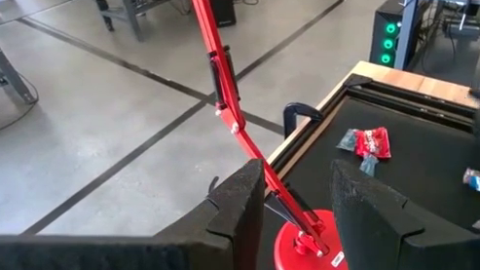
Q1. If the red wrapper located at x=372, y=138 drifted to the right in the image and the computer tower located at x=223, y=9 didn't move, would the two get closer horizontally?
A1. no

Q2. Which side of the computer tower located at x=223, y=9, left or right from the camera's view, is farther from the red wrapper located at x=372, y=138 for a hand to reach in?
A2. left

Q3. If a waterline drawn on the image rose steadily from its bottom edge, which of the computer tower located at x=223, y=9 or the red wrapper located at x=372, y=138 would it reach last?
A3. the computer tower

